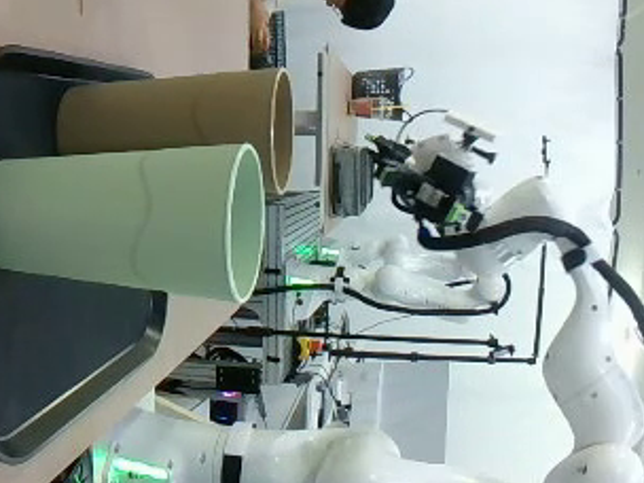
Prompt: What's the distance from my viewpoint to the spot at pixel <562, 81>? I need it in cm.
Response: 331.4 cm from the camera.

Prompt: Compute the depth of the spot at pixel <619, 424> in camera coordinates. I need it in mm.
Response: It's 959 mm away.

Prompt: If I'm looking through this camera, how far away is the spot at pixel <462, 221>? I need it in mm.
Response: Its depth is about 1023 mm.

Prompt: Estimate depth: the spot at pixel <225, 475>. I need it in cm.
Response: It's 93.9 cm away.

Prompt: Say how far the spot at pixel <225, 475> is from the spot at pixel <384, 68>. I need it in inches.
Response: About 103.7 in.

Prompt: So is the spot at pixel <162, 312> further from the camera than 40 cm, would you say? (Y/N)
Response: Y

